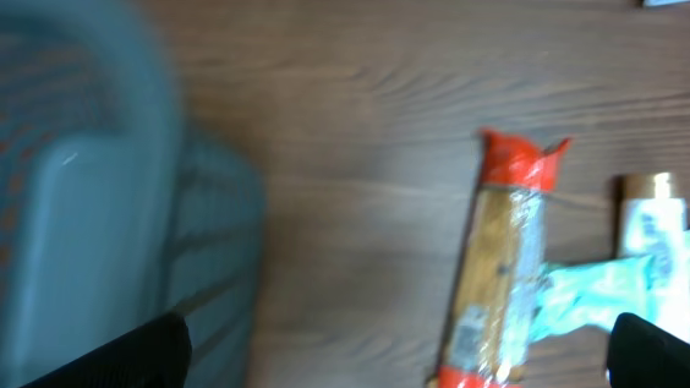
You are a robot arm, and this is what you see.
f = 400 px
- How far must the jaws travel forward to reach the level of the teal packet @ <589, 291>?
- 23.5 cm
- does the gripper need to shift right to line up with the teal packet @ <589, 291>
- yep
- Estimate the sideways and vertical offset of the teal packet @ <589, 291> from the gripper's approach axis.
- right: 19.2 cm; down: 18.3 cm
